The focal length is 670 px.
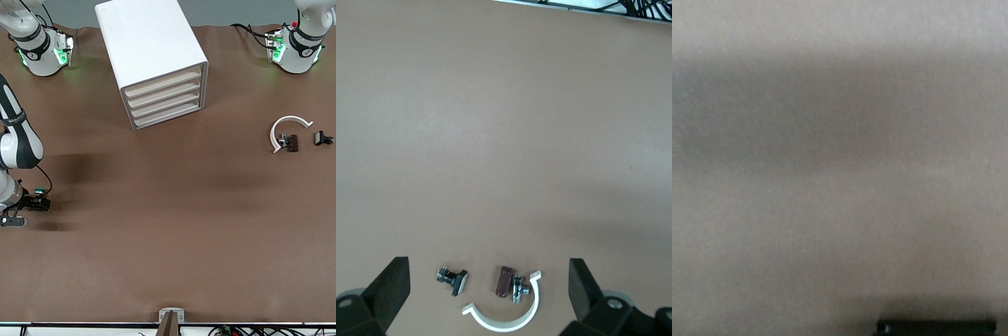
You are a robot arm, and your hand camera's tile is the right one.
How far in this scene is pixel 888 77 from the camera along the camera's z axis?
0.554 ft

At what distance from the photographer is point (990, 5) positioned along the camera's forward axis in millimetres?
160

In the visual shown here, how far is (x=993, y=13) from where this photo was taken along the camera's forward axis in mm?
161

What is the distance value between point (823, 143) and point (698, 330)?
61 millimetres

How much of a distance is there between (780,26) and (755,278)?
6.6cm

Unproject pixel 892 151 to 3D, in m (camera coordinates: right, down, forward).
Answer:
(0.014, -0.004, 0.172)

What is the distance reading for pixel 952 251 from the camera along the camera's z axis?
0.17 metres

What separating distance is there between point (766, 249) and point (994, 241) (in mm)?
60

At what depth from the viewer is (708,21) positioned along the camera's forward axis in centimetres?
17.6

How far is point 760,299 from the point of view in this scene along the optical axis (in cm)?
18.6

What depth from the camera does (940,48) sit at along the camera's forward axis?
0.17 meters

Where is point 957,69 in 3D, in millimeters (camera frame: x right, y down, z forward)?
(30, -25, 165)

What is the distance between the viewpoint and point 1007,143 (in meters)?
0.17

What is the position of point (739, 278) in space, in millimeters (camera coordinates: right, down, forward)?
(-25, 29, 186)

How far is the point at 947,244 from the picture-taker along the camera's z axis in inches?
6.81
